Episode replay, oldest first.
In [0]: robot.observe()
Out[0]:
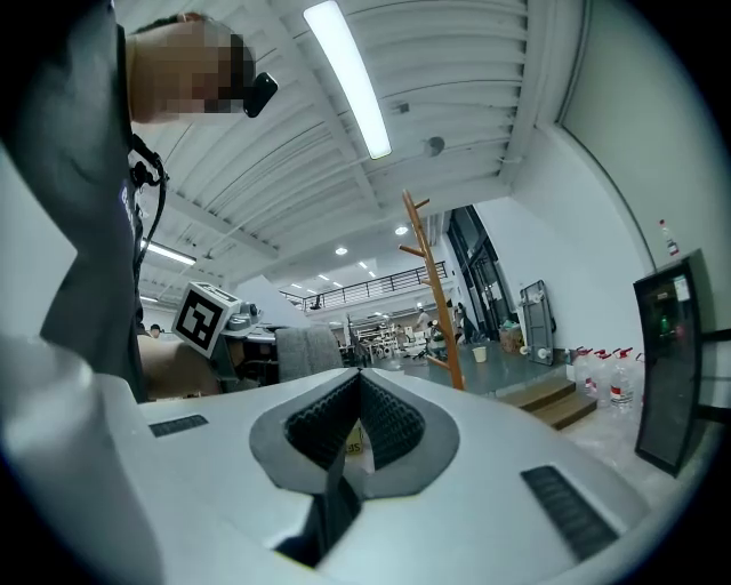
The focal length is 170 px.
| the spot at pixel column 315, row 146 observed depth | 1.33 m |
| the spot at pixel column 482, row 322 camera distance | 5.10 m |
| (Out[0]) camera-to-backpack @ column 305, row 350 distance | 0.19 m |
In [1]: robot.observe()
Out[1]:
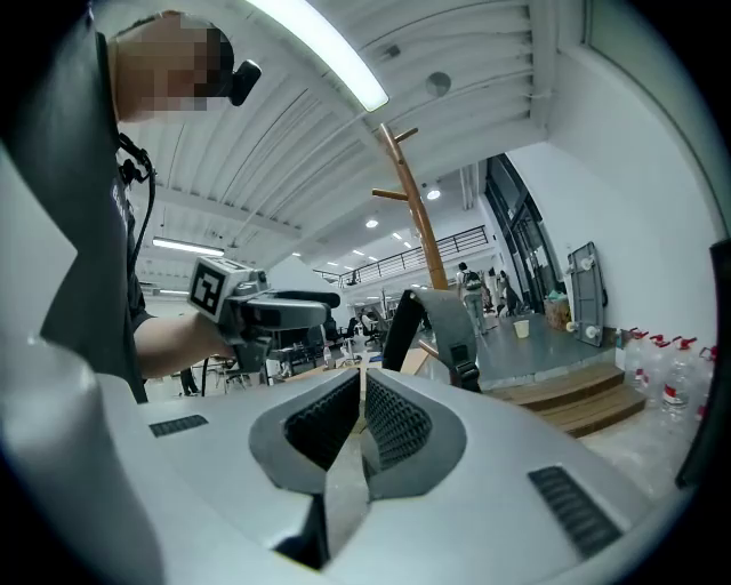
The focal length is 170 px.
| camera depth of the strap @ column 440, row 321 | 0.25 m |
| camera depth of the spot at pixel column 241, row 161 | 1.33 m |
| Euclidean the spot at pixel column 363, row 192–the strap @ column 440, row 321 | 2.28 m |
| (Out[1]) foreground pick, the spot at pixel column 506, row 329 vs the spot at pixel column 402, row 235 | the spot at pixel column 506, row 329 |
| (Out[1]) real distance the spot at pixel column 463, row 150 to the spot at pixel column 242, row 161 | 2.41 m |
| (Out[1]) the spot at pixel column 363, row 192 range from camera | 2.11 m |
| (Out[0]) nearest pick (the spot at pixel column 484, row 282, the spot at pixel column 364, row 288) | the spot at pixel column 484, row 282 |
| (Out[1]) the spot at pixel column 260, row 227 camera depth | 2.32 m |
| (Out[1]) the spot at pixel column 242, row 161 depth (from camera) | 1.34 m |
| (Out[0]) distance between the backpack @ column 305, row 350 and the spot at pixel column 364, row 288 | 5.88 m |
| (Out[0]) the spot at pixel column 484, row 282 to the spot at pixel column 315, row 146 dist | 5.06 m |
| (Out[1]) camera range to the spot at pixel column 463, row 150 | 1.49 m |
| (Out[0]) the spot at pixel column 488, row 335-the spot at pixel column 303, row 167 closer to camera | the spot at pixel column 303, row 167 |
